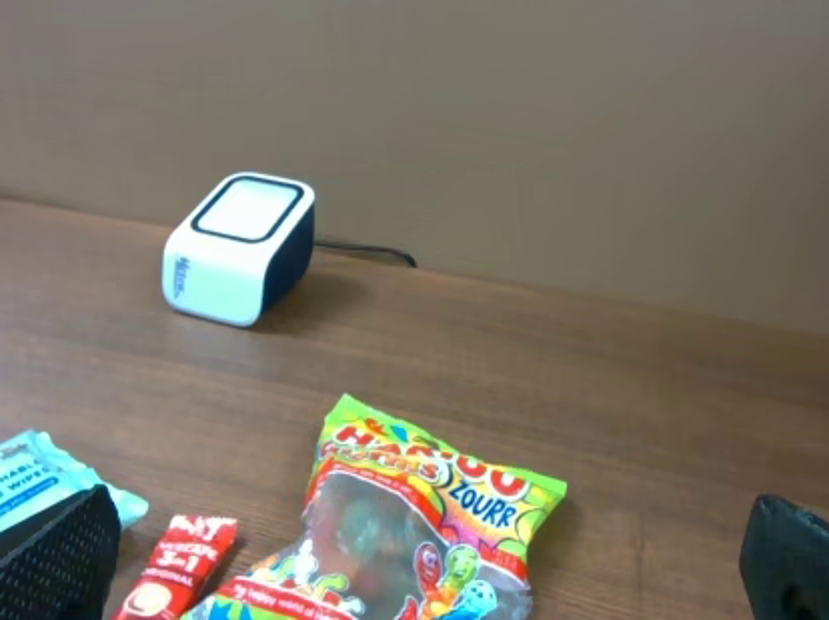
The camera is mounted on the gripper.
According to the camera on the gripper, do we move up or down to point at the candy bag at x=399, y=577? down
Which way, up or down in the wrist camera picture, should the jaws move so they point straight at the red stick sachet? down
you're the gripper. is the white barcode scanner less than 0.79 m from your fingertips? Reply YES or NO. YES
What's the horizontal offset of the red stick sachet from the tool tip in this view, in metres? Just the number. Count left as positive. 0.11
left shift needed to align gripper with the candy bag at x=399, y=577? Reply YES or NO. YES
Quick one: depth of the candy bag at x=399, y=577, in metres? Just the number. 0.27
